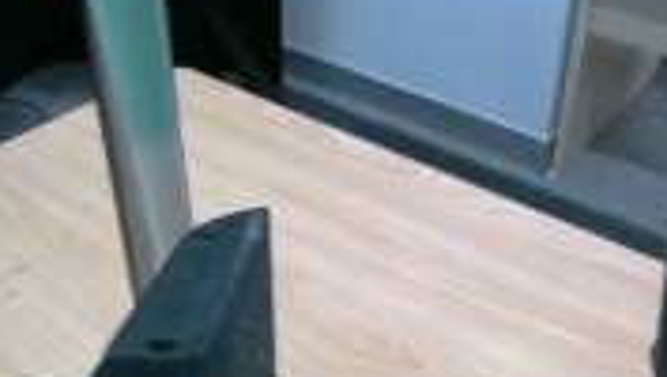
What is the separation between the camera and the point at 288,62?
200.2 cm

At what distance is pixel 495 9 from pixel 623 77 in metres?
0.430

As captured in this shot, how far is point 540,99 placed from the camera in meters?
1.646

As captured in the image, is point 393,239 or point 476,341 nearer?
point 476,341

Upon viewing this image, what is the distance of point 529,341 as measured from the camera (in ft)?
1.656

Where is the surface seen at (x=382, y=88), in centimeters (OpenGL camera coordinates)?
(11.6, 22.6, -187.5)

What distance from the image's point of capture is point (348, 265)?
1.866 ft

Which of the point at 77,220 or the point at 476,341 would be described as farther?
the point at 77,220

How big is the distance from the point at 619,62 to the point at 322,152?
51.13 inches

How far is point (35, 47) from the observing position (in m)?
1.712

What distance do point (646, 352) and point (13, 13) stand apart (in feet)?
4.821

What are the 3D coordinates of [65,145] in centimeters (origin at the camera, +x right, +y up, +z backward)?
(-21.9, 3.5, -69.7)

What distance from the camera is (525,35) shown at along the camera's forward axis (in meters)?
1.600

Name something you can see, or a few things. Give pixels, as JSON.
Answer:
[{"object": "pole", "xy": [152, 209]}]

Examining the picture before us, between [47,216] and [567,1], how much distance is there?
116.4 centimetres

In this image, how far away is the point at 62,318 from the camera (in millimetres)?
529

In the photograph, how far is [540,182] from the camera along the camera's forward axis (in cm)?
170.0

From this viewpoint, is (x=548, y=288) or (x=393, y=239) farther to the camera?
(x=393, y=239)
